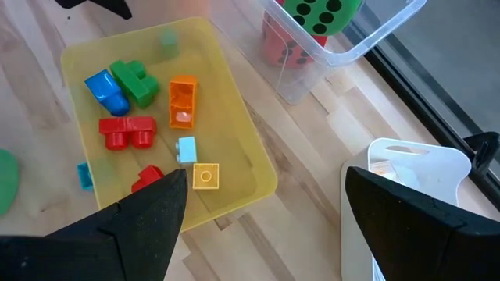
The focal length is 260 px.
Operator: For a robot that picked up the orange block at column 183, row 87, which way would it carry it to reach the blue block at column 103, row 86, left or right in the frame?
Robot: left
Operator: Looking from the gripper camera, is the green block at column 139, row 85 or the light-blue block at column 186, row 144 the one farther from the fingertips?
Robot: green block
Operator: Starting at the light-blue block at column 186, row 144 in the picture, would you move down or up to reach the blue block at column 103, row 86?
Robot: up
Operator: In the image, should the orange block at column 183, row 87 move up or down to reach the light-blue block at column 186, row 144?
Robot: down
